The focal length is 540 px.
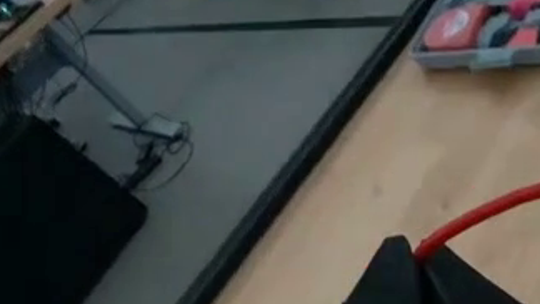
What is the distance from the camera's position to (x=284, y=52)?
2.648 meters

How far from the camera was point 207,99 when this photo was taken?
275.4 cm

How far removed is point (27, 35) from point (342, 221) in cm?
207.4

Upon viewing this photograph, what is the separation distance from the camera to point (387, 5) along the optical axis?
94.00 inches

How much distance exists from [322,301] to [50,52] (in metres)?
2.448

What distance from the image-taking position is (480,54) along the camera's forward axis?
1.505 ft

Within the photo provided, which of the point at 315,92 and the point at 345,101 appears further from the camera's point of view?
the point at 315,92

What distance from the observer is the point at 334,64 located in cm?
230.4

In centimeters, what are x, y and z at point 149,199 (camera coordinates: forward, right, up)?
(239.4, -49.3, -20.2)

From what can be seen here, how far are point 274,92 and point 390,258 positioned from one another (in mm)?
2348

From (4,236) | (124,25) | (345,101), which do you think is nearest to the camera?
(345,101)

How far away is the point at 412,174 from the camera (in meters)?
0.448

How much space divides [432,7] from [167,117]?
2383 mm

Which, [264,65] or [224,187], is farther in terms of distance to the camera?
[264,65]

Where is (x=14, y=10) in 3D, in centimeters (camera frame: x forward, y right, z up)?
(250.1, -104.4, 58.4)

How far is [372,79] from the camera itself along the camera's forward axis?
566mm

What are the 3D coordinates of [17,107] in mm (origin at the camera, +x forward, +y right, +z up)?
(2412, -1001, 175)

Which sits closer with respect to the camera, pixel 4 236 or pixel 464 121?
pixel 464 121

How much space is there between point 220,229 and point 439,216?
1.596 meters

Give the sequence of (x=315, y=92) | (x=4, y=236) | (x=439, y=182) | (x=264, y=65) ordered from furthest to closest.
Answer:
(x=264, y=65) > (x=315, y=92) > (x=4, y=236) > (x=439, y=182)

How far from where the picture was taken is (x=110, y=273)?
7.107 feet

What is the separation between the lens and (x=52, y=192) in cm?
205.3

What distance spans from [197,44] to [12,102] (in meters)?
1.215
